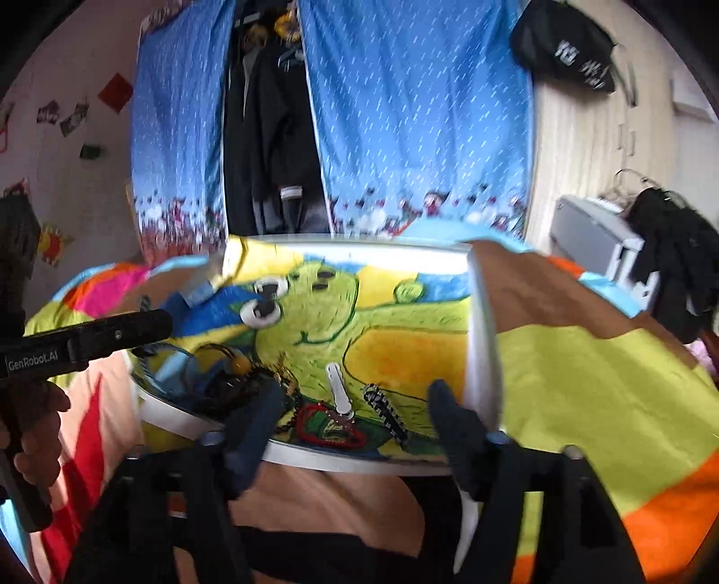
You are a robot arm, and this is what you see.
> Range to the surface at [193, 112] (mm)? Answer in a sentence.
In this image, the depth of the surface at [193, 112] is roughly 680 millimeters.
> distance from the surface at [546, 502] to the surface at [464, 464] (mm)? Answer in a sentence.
Measured point to point, the surface at [546, 502] and the surface at [464, 464] are 33 millimeters apart.
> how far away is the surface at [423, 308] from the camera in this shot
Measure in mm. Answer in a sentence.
The surface at [423, 308] has a depth from the camera of 287 millimeters.
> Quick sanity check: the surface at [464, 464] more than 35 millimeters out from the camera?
Yes.
